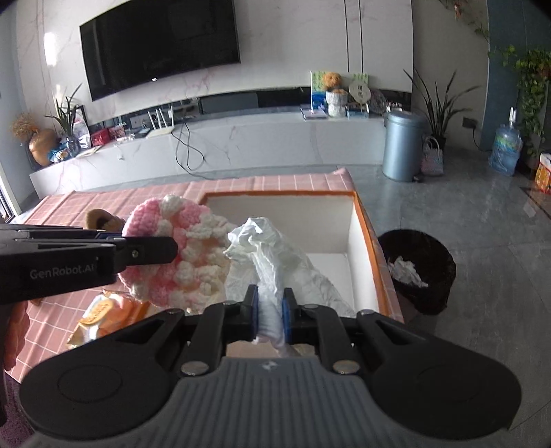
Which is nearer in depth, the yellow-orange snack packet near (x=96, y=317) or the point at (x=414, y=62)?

The yellow-orange snack packet near (x=96, y=317)

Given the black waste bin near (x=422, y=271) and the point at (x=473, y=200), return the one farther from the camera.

The point at (x=473, y=200)

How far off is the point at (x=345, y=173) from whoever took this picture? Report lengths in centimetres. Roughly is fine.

63 centimetres

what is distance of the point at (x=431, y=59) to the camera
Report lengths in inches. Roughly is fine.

50 inches

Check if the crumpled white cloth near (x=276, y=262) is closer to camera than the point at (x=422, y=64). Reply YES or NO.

YES

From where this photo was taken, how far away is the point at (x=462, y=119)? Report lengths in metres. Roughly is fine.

1.51 metres

